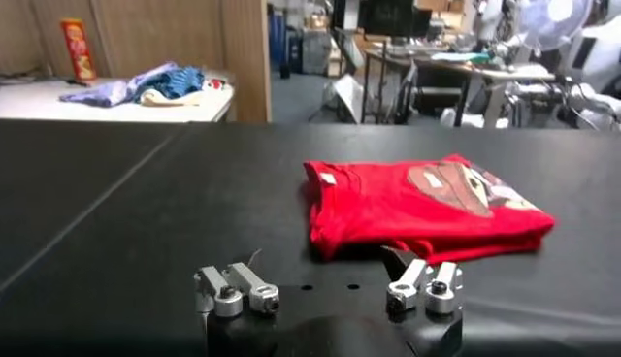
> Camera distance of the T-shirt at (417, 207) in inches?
14.9 inches
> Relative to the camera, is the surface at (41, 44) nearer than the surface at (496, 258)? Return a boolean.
False
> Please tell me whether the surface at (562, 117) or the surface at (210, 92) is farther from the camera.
The surface at (562, 117)
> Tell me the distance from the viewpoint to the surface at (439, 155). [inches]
24.0 inches
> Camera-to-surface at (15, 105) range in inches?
33.8 inches
